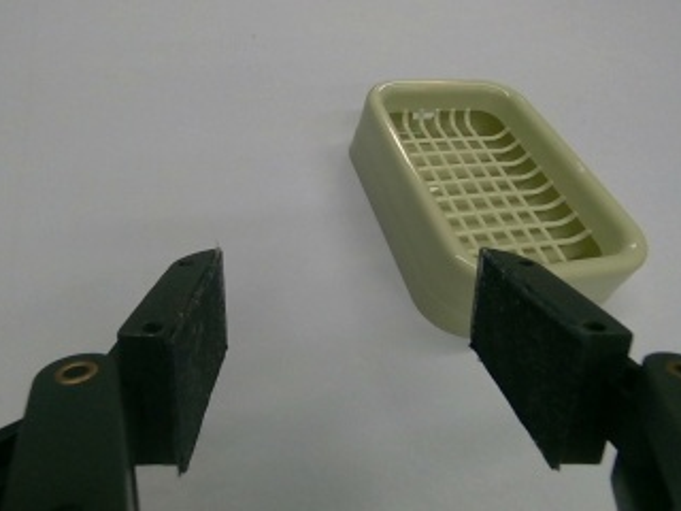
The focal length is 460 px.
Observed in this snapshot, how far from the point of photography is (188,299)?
0.078 meters

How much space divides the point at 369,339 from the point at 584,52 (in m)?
0.316

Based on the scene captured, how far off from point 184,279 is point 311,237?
11.2cm

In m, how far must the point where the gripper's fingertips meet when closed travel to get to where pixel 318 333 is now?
0.058

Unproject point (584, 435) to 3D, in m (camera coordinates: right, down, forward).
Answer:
(0.038, 0.028, 0.076)

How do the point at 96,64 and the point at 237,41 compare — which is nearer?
the point at 96,64

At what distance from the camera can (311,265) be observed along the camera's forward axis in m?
0.187

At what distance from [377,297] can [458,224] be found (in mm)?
47

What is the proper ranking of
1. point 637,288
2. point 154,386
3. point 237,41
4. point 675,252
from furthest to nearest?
point 237,41
point 675,252
point 637,288
point 154,386

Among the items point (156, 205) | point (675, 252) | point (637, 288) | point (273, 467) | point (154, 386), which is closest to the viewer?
point (154, 386)

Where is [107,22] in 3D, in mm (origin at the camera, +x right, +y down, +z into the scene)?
(-146, -146, 276)

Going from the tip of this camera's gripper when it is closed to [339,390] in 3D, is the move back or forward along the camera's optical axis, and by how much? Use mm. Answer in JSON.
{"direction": "forward", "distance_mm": 41}

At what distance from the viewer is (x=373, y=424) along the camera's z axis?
0.150 m

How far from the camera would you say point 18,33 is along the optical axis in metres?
0.252

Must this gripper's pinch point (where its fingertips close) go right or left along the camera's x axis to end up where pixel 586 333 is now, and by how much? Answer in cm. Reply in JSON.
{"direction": "right", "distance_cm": 3.7}

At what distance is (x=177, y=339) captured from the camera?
6.9 centimetres

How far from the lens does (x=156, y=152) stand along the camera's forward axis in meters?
0.212

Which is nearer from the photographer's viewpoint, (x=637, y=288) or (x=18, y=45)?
(x=637, y=288)

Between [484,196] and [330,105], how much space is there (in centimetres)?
10.5

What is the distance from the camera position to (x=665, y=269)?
22.4 cm

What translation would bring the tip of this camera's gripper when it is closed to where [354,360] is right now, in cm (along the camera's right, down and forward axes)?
(0.4, 2.9, 4.9)

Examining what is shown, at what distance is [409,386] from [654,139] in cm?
24.5

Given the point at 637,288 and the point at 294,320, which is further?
the point at 637,288

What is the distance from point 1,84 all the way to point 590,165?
1.045 ft

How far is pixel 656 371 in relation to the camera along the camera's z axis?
2.69 inches

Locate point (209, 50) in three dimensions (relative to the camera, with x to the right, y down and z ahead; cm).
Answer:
(-8.0, -12.5, 27.5)

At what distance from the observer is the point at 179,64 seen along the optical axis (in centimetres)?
26.0
